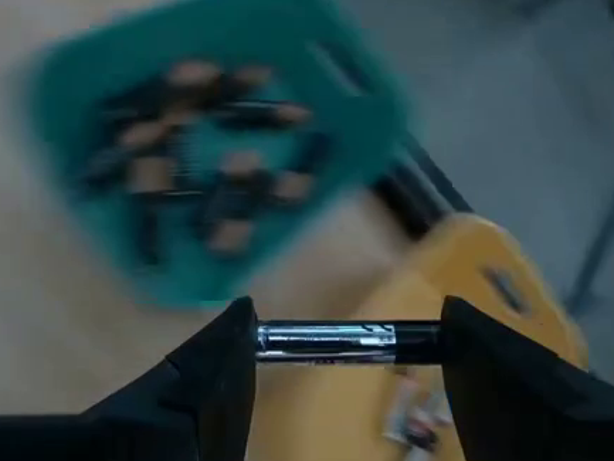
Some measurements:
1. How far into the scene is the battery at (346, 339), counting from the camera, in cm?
9.6cm
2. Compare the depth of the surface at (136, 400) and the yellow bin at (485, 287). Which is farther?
The yellow bin at (485, 287)
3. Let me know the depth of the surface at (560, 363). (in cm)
7.4cm
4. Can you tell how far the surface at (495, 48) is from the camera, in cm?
198.5cm
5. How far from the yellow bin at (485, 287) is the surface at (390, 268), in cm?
5.1cm
